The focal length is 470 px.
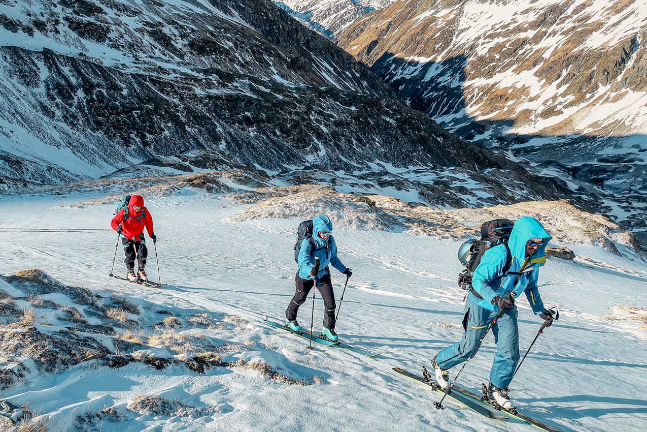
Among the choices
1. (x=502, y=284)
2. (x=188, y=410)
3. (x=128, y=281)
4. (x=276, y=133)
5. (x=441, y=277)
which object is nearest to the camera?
(x=188, y=410)

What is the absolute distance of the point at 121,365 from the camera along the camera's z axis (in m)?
5.75

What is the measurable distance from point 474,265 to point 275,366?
3.15 m

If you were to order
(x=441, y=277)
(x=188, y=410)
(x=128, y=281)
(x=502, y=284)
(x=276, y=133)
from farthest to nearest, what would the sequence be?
(x=276, y=133) > (x=441, y=277) > (x=128, y=281) > (x=502, y=284) > (x=188, y=410)

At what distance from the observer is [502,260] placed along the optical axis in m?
6.21

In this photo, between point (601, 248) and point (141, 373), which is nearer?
point (141, 373)

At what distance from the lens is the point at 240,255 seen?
17.3 m

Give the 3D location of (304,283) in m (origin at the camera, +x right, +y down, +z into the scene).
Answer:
(-0.36, 1.20, 8.58)

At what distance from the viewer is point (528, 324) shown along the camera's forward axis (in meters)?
12.5

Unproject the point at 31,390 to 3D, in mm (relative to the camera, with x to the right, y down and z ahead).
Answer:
(-3000, 1777, 4824)

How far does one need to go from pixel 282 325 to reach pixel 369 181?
173ft

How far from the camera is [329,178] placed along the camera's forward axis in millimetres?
58972

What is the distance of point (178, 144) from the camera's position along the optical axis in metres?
60.2

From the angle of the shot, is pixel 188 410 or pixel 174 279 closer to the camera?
pixel 188 410

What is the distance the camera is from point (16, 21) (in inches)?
2327

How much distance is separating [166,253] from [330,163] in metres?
56.7

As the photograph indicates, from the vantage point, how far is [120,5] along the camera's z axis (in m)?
75.6

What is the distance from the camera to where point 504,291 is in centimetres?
624

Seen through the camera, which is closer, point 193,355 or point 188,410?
point 188,410

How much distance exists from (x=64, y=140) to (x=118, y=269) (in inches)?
1796

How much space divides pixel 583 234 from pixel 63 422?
31.5m

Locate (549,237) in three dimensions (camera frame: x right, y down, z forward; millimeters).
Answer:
(2884, 252, 6171)

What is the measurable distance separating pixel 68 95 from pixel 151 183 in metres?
30.9
